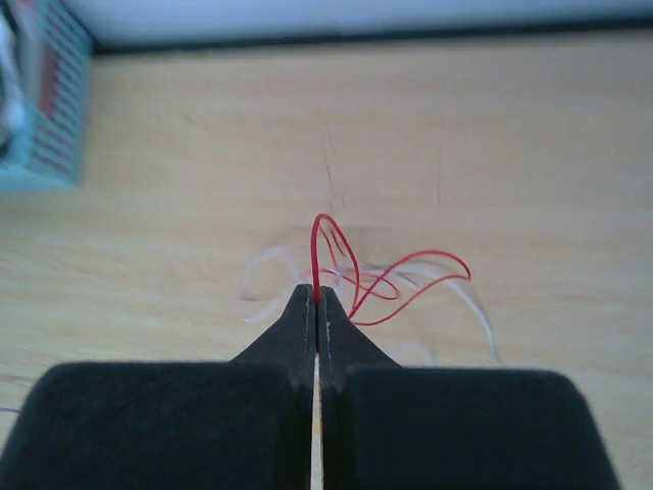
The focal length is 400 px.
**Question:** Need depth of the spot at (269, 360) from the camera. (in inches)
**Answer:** 3.0 in

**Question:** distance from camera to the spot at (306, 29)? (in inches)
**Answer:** 16.8 in

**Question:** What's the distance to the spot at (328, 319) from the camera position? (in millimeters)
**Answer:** 106 mm

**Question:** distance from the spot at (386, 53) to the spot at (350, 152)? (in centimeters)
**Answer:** 10.5 cm

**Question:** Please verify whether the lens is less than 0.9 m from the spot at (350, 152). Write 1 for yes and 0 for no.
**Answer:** 1

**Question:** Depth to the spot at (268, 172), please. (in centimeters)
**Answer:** 39.1 cm

